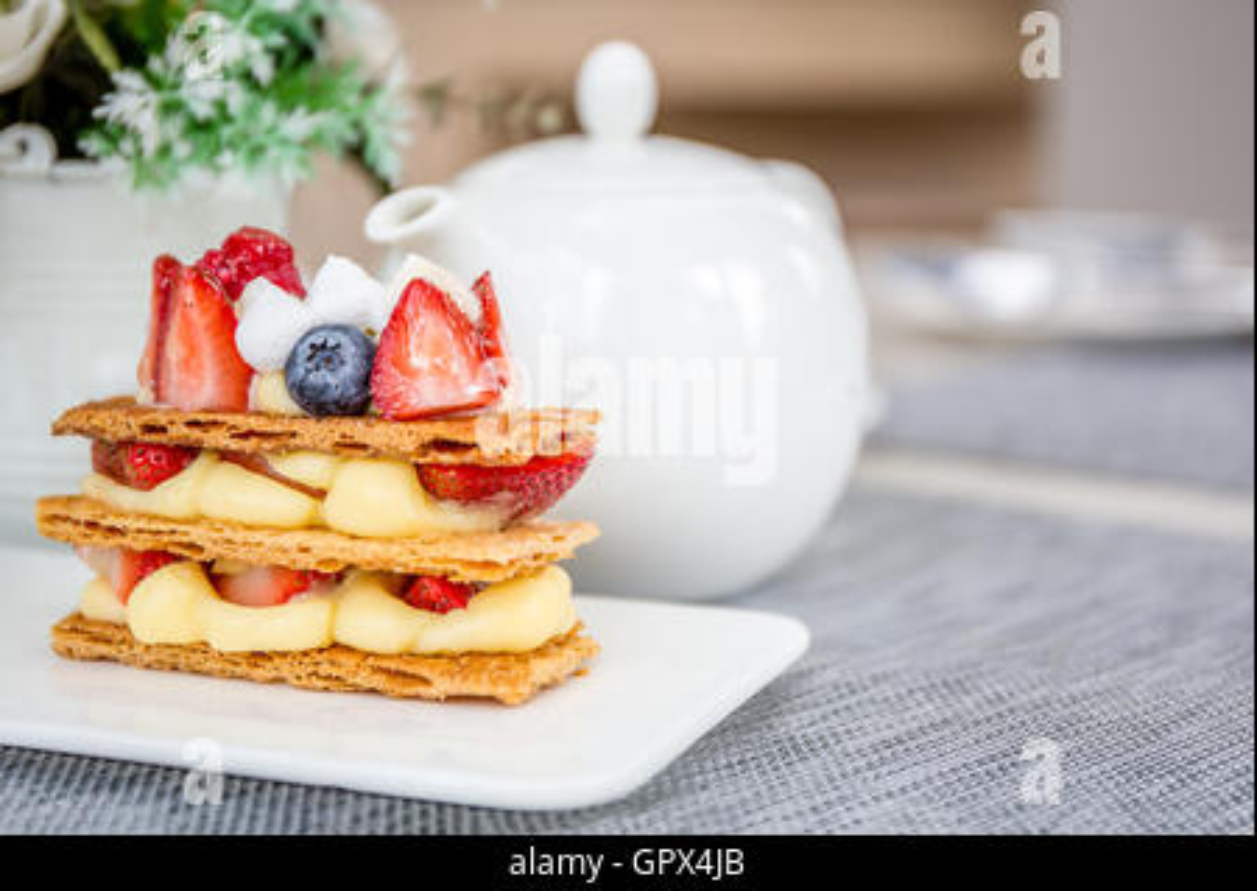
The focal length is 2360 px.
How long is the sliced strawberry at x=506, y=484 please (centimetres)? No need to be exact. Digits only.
3

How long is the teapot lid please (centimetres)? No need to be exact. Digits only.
7

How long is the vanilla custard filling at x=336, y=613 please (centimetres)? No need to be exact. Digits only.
10

